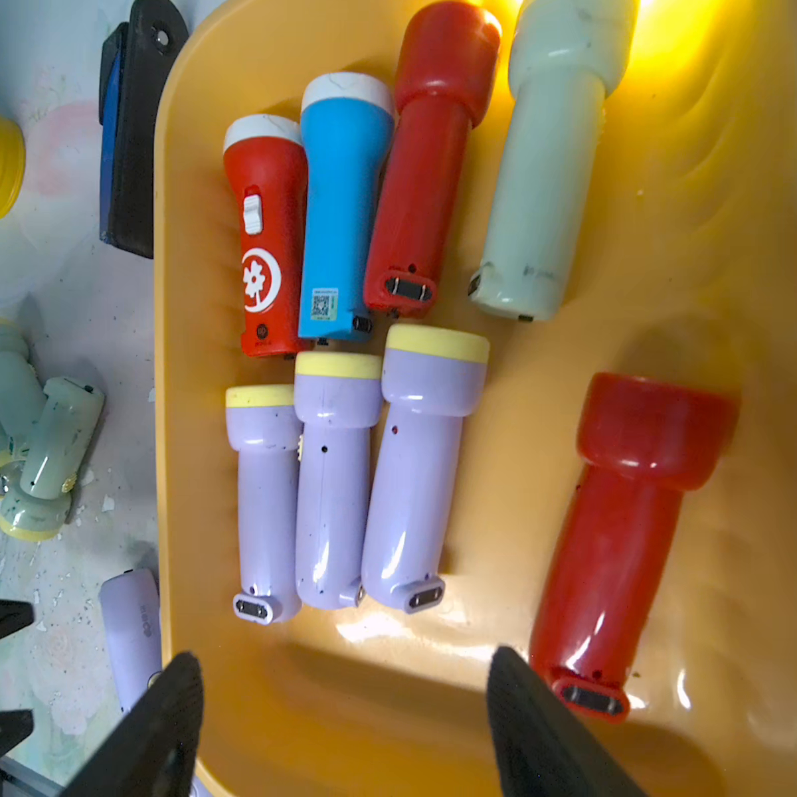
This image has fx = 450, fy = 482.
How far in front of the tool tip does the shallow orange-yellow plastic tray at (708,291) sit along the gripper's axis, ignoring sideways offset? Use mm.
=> Approx. 119 millimeters.
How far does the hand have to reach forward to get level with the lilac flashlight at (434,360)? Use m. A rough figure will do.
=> Close to 0.11 meters.
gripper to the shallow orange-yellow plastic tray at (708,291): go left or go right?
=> Should be right.
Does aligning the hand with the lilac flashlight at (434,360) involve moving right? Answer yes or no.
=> Yes.
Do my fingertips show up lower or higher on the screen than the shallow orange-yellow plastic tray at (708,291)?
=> In the photo, the fingertips appear lower than the shallow orange-yellow plastic tray at (708,291).
